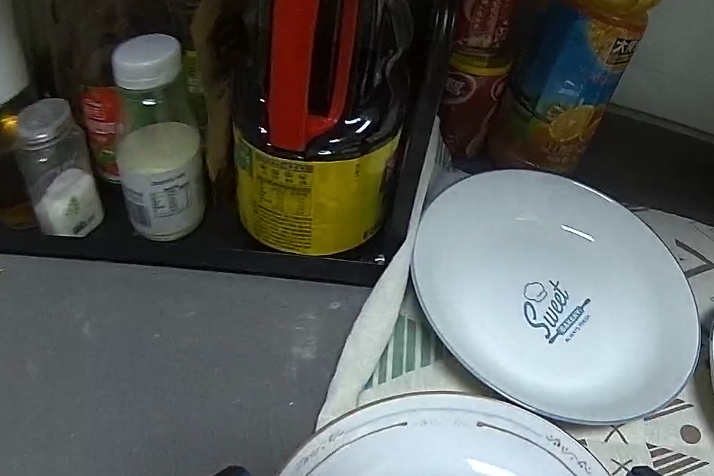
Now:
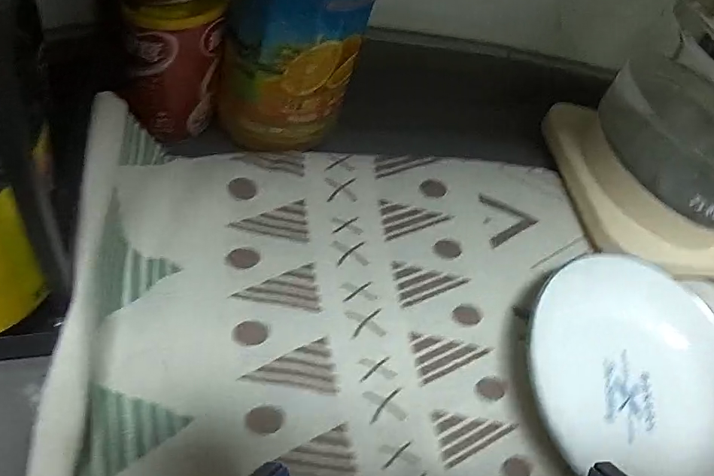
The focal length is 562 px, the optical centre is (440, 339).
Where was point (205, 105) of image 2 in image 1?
[481, 137]
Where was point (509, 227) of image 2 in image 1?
[696, 267]
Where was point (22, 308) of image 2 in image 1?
[352, 240]
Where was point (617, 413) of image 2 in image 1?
out of view
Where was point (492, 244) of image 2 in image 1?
[683, 276]
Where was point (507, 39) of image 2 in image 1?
[700, 124]
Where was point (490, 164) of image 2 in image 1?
[684, 219]
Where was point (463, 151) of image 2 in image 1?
[664, 207]
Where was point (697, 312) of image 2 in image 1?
out of view
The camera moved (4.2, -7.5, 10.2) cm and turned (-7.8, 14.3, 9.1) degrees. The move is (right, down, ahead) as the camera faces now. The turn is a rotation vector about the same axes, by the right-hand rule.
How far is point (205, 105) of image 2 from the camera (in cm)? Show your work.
Match in image 1: (481, 137)
Lens distortion: too large to triangulate
Estimated depth ~ 30.5 cm
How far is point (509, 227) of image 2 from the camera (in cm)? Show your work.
Match in image 1: (696, 267)
Lens distortion: too large to triangulate
Estimated depth ~ 36.8 cm
